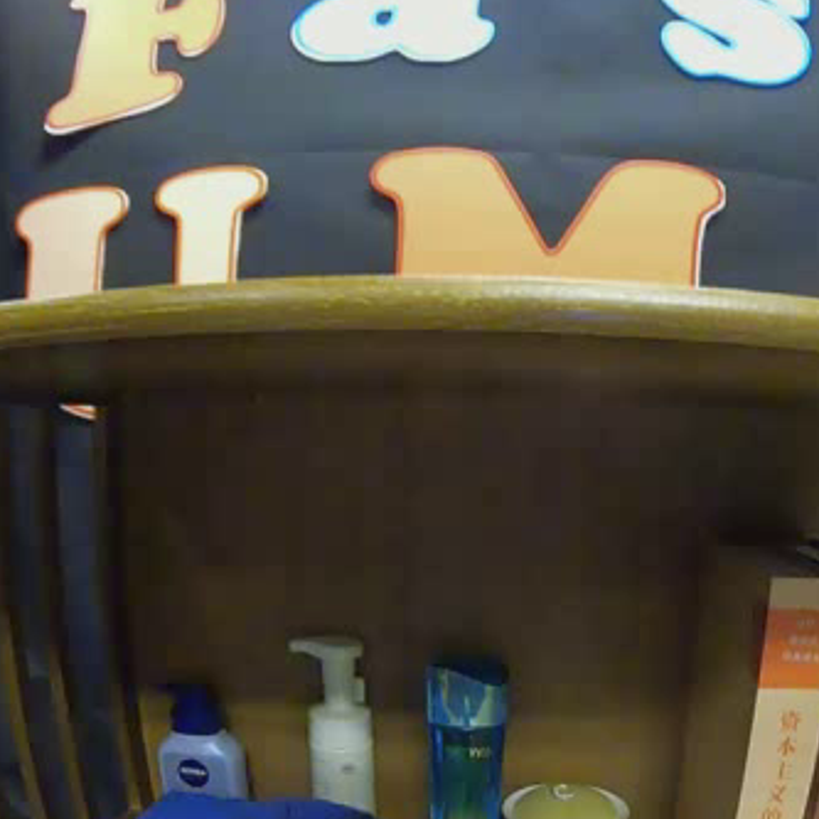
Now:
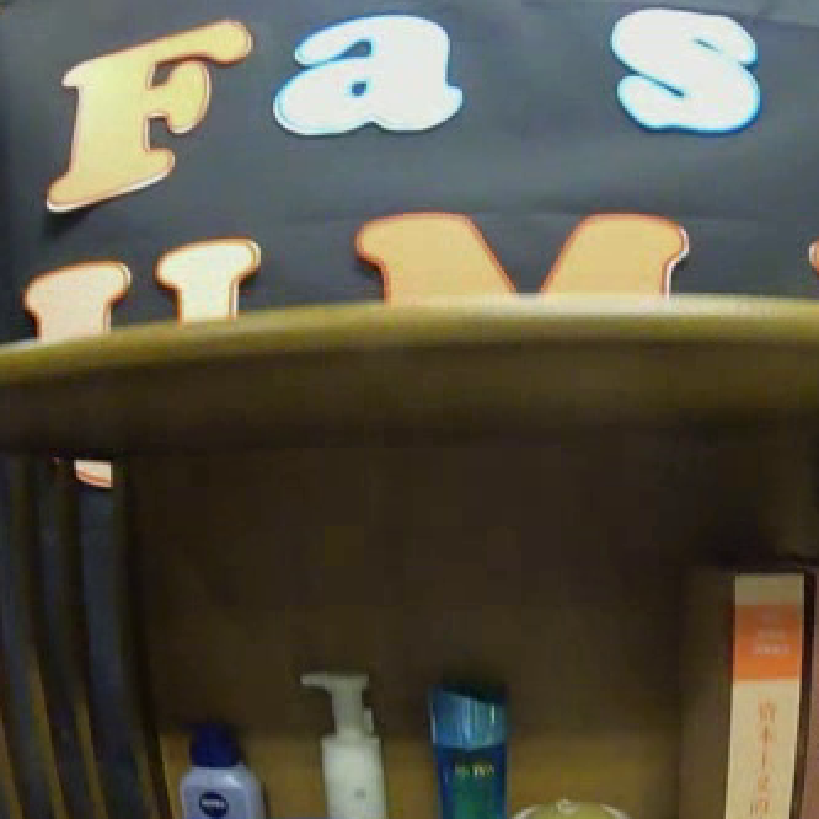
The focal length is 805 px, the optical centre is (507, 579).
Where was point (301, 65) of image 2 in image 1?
out of view
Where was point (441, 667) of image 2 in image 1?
[439, 638]
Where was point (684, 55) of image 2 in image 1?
[734, 4]
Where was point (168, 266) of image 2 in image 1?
[168, 193]
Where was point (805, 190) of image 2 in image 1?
out of view
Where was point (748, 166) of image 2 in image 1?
[794, 121]
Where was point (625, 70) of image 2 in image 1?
[671, 14]
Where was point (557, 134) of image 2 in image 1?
[594, 73]
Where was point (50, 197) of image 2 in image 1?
[49, 121]
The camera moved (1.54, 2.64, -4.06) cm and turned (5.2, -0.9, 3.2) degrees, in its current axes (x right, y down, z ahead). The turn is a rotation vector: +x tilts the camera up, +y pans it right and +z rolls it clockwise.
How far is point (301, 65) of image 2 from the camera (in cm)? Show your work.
In image 1: out of view, so can't triangulate
Depth by eye ~ 73.2 cm
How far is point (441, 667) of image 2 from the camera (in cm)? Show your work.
In image 1: (439, 638)
Lens distortion: too large to triangulate
Depth by eye ~ 60.7 cm
